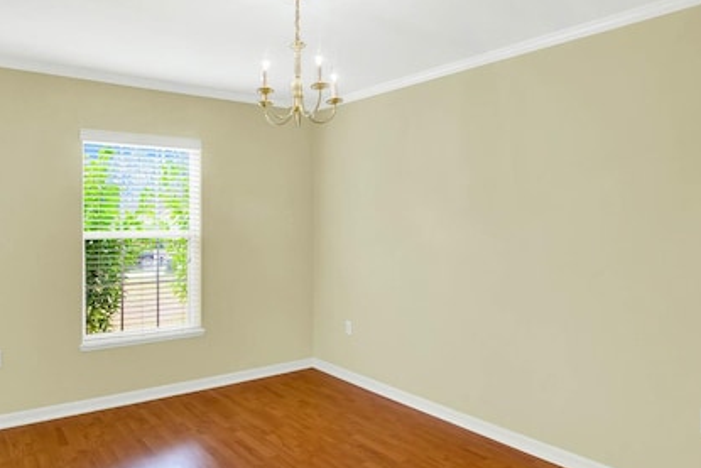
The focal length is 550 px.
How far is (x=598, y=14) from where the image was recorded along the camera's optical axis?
120 inches

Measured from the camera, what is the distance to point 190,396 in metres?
4.59

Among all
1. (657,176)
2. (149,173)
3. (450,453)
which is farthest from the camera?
(149,173)

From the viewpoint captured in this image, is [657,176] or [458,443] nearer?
[657,176]

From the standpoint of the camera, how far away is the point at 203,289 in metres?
4.77

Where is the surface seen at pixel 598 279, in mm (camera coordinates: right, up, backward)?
(1410, -257, -3234)

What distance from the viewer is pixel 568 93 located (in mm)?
3347

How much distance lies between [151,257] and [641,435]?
3661 mm

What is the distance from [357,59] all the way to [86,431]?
3.22 metres

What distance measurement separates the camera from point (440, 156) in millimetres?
4142

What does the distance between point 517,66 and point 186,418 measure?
11.2ft

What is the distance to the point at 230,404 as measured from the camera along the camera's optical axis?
4390mm

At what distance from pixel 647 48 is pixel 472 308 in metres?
1.92

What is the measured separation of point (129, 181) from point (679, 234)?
3809 millimetres

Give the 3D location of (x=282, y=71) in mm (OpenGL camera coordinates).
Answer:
(-519, 1234, -4126)

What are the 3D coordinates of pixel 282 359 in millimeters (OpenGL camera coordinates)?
(-657, -1193, -5275)

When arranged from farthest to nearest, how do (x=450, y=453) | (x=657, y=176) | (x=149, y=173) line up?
(x=149, y=173), (x=450, y=453), (x=657, y=176)

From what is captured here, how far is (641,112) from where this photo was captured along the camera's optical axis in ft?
9.91

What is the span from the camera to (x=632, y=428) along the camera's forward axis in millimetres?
3088

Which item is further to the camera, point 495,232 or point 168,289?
point 168,289

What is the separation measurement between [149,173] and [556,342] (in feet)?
10.9

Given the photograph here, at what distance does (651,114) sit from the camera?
9.78 ft

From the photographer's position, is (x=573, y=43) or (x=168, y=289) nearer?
(x=573, y=43)
